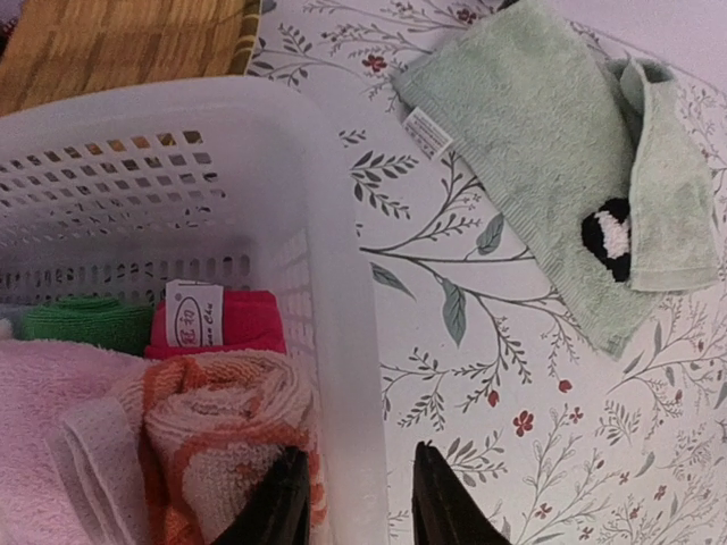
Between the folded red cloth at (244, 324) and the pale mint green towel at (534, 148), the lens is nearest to the folded red cloth.
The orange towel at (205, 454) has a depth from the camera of 81 millimetres.
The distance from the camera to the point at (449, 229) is 229 millimetres.
